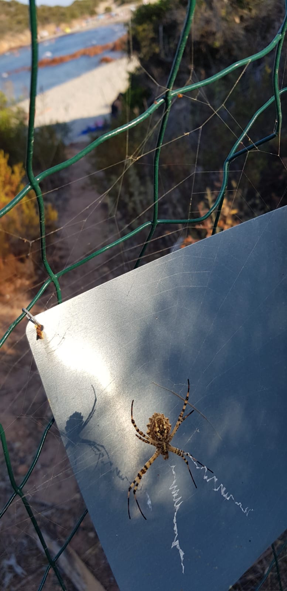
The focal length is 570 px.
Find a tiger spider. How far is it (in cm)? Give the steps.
Pixel: (160, 444)
Opposite edges: (130, 518), (188, 379)
Span in the image = sqrt((188 - 130)**2 + (518 - 379)**2) = 151 px
True span ~ 3.5 cm
Depth = focal length * true span / span in the image = 570 * 3.5 / 151 = 13.2 cm
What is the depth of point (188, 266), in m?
0.139
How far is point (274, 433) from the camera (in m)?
0.149
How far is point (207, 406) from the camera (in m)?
0.140
